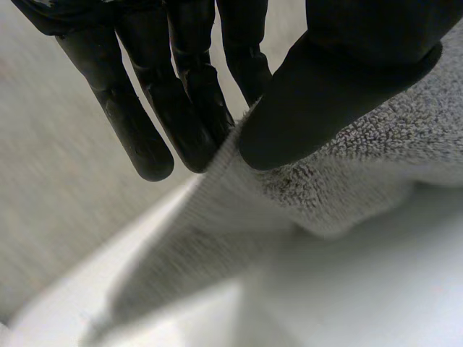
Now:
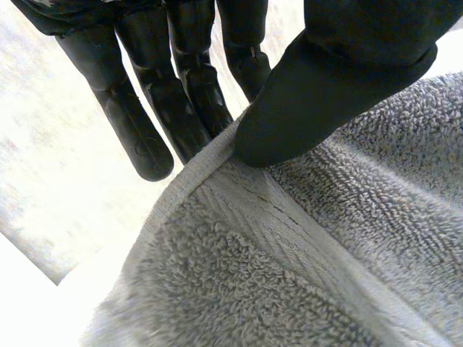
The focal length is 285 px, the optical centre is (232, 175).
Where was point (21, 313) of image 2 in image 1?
out of view
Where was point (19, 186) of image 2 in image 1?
out of view
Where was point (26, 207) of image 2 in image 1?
out of view
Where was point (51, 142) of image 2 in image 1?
out of view
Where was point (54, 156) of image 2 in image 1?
out of view
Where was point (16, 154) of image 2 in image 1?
out of view
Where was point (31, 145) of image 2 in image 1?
out of view
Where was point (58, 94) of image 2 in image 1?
out of view
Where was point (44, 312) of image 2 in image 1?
out of view
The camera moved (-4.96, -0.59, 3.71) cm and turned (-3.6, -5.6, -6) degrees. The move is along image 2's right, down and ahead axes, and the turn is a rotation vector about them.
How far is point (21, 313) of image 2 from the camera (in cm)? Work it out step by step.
Match in image 1: out of view, so can't triangulate
Depth by eye: about 50.7 cm
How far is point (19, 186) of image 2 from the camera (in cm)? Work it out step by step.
Match in image 1: out of view, so can't triangulate
Depth by eye: about 54.0 cm
